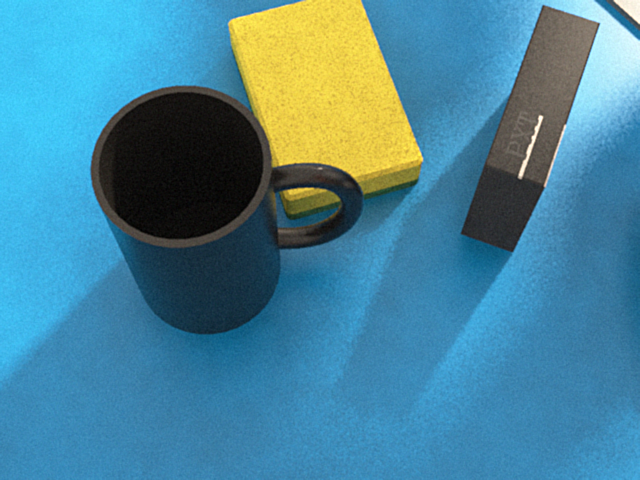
Input: Give me the range from the camera to the mug at column 196, row 190. Round it.
Output: ~0.47m
Input: Depth of the sponge at column 325, row 98 from the viewer? Round it.
Output: ~0.48m
Input: how far is the mug at column 196, row 190 from the sponge at column 325, row 98 in real life
Round it.
Output: ~0.07m
Input: From the camera's point of view, which is nearer: pixel column 138, row 160 or pixel column 245, row 100?
Output: pixel column 138, row 160
Input: Is the box at column 530, row 128 at a shallower depth than pixel column 582, row 128? Return a boolean.
Output: true
